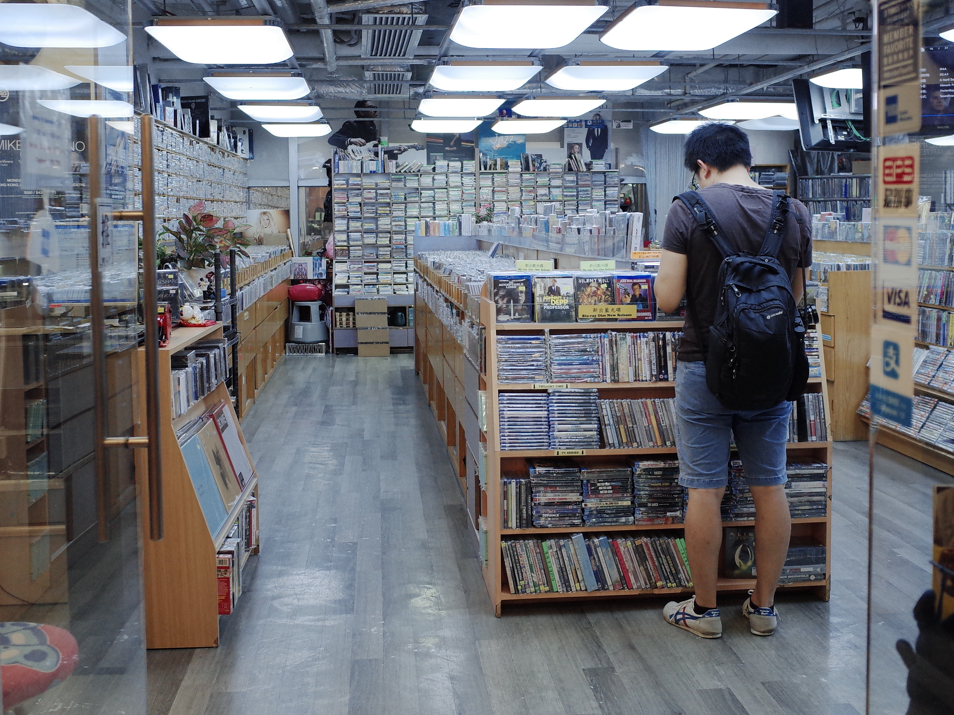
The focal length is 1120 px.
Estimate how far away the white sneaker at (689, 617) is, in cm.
373.3
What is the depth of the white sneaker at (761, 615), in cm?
385.9
